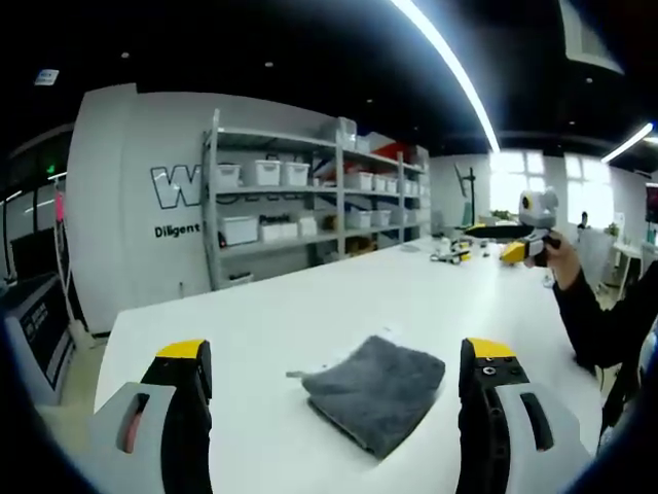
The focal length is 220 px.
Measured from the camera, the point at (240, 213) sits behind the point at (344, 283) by 153.2 centimeters.
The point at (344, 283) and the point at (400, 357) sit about 54.5 centimeters from each other.
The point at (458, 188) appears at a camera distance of 488.0 centimeters.
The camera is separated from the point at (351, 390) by 26.9 centimeters.
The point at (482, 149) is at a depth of 433.0 centimeters.
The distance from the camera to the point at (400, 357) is 32.0 centimeters.
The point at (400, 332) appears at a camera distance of 49.4 centimeters.
